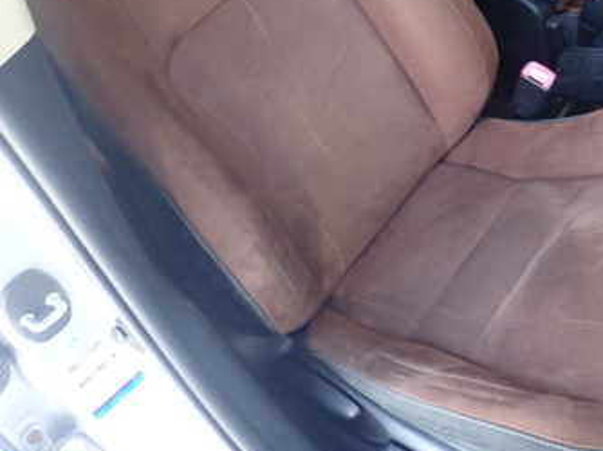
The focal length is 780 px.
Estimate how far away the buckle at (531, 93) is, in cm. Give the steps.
Edges: (538, 61), (521, 119)
Actual size ≈ 9.1 cm
Size in the image = √((538 - 521)² + (119 - 61)²) = 60 px
Depth = focal length × actual size / size in the image = 780 × 9.1 / 60 = 118.3 cm
